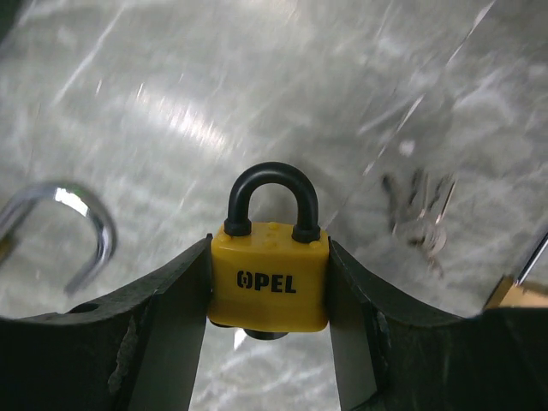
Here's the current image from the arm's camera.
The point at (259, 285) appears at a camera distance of one hundred twenty-four millimetres.
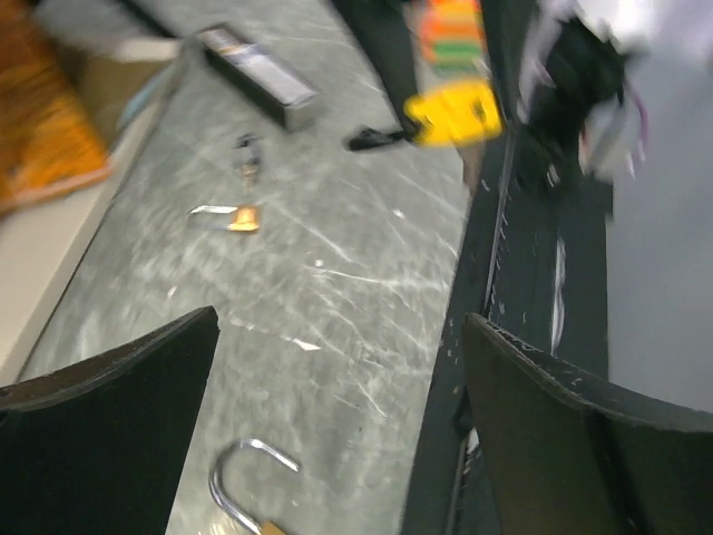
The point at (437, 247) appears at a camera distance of four hundred fifty-nine millimetres.
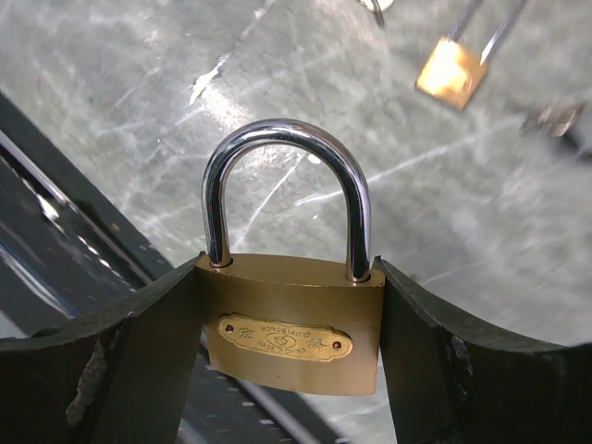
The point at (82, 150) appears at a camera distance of two hundred sixty-five millimetres.
